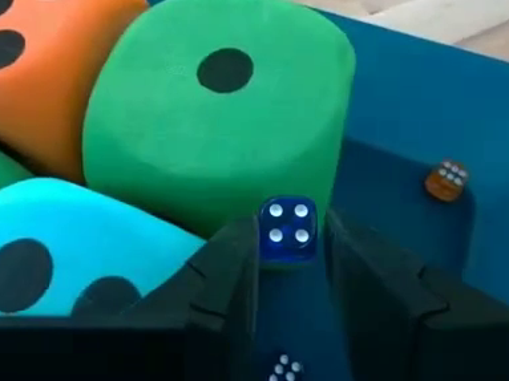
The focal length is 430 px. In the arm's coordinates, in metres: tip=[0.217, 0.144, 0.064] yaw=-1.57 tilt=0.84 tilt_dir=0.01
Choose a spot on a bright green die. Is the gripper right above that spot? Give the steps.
Bright green die: pixel (219, 98)
Spot straight below the gripper: (294, 224)
Gap right in the image ≈ -0.021 m
Gap up in the image ≈ 0.038 m
Image right, in the arm's axes = (cos(yaw), sin(yaw)) = (cos(-1.57), sin(-1.57)) = (0.001, -1.000)
Image up, in the arm's axes = (-sin(yaw), cos(yaw)) = (1.000, 0.001)
Move = gap right × image right + gap up × image up = -0.021 × (0.001, -1.000) + 0.038 × (1.000, 0.001) = (0.038, 0.021) m
Target = tip + move = (0.217, 0.144) + (0.038, 0.021) = (0.255, 0.165) m
Length of the move = √(0.038² + 0.021²) = 0.043 m
Lined up (within 0.02 m)? 0.043 ≥ 0.02, so no
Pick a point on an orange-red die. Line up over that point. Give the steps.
Orange-red die: pixel (1, 24)
Spot straight below the gripper: (294, 224)
Gap right in the image ≈ -0.094 m
Gap up in the image ≈ 0.068 m
Image right, in the arm's axes = (cos(yaw), sin(yaw)) = (cos(-1.57), sin(-1.57)) = (0.001, -1.000)
Image up, in the arm's axes = (-sin(yaw), cos(yaw)) = (1.000, 0.001)
Move = gap right × image right + gap up × image up = -0.094 × (0.001, -1.000) + 0.068 × (1.000, 0.001) = (0.068, 0.094) m
Target = tip + move = (0.217, 0.144) + (0.068, 0.094) = (0.285, 0.238) m
Length of the move = √(0.068² + 0.094²) = 0.116 m
Lined up before moving (within 0.02 m)? 0.116 ≥ 0.02, so no
